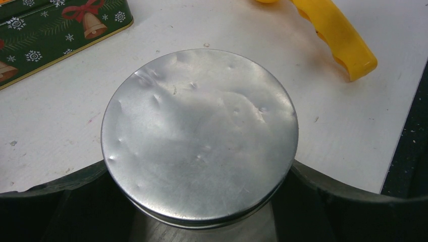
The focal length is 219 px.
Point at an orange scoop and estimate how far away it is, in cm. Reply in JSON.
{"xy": [338, 35], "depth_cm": 17.7}
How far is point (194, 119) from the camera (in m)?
0.089
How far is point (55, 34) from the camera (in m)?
0.180
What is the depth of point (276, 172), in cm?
7.9
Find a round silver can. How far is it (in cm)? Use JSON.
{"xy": [199, 133], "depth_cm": 8.6}
